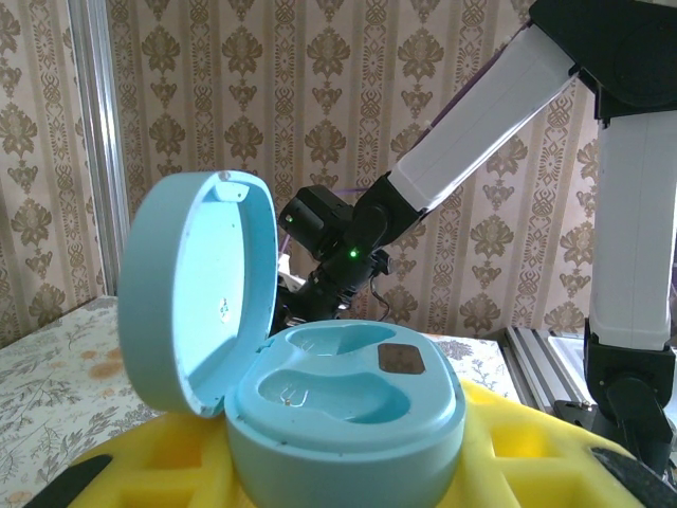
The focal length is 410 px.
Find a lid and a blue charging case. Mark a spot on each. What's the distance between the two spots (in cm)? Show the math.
Lid: pixel (198, 274), depth ≈ 7.7 cm
Blue charging case: pixel (328, 436), depth ≈ 5.6 cm
Offset in the image plane ≈ 3.3 cm
Depth offset = 7.7 - 5.6 = 2.1 cm
Distance = √(offset in the image plane² + depth offset²) = √(3.3² + 2.1²) = 3.9 cm
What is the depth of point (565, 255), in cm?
66.0
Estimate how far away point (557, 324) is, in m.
0.69
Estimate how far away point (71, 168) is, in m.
0.68
